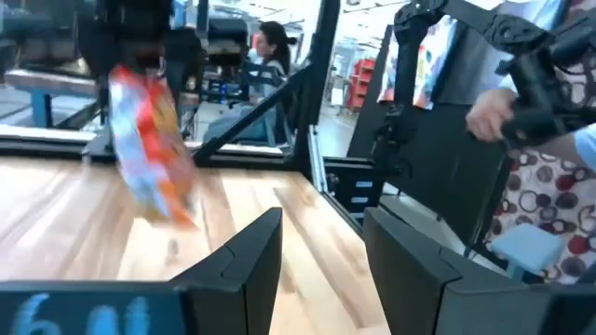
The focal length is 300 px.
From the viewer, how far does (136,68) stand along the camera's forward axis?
9.43 inches

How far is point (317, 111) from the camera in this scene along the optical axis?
0.652 m

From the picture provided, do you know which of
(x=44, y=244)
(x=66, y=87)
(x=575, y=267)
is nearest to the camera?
(x=44, y=244)

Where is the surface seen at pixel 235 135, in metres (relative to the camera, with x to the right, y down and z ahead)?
(-0.134, -0.071, 0.622)

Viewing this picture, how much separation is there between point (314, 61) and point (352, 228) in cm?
34.6

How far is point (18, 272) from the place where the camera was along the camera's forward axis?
0.283 meters

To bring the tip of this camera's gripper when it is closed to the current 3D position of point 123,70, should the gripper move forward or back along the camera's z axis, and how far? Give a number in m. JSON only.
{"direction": "forward", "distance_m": 0.127}

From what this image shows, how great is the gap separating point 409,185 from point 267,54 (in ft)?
7.006

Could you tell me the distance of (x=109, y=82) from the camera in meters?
0.240

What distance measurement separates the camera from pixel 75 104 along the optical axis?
1.942 metres

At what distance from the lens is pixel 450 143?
8.605 feet

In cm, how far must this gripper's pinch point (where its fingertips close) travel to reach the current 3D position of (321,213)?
41.1

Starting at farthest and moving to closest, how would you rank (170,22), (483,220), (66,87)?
(483,220)
(66,87)
(170,22)

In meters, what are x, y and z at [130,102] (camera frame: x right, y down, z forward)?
(-0.130, -0.051, 0.229)

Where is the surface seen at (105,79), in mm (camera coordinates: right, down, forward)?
(-157, -73, 241)

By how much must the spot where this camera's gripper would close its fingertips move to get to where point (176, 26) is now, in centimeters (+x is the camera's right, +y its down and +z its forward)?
(-11.9, -14.6, 15.5)

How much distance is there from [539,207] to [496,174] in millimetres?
376

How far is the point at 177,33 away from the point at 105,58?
60 mm

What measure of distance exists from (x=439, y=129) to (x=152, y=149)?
2.966 metres

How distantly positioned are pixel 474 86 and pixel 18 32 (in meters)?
2.813

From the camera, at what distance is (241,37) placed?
0.924 ft

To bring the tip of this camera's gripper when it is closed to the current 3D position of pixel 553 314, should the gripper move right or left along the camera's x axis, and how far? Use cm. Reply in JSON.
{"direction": "right", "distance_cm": 2.2}

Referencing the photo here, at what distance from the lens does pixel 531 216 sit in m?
1.784

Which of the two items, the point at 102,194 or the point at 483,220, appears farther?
the point at 483,220

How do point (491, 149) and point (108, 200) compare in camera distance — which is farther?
point (491, 149)

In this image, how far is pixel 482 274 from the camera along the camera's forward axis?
0.062 meters

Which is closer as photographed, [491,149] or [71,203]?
[71,203]
